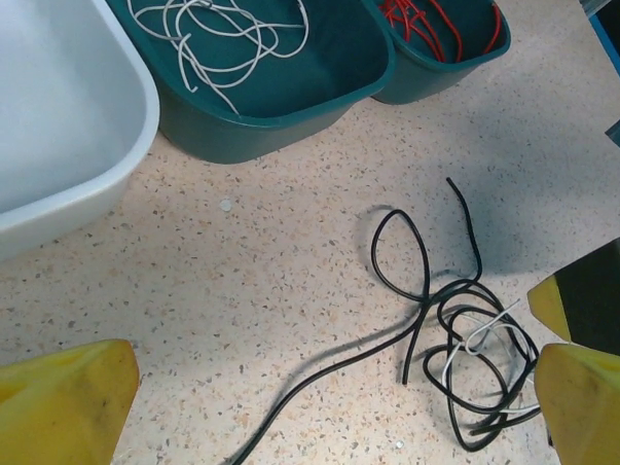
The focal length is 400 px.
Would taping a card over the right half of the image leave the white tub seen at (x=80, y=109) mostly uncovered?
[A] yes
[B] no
A
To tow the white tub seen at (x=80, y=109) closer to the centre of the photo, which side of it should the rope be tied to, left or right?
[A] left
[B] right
B
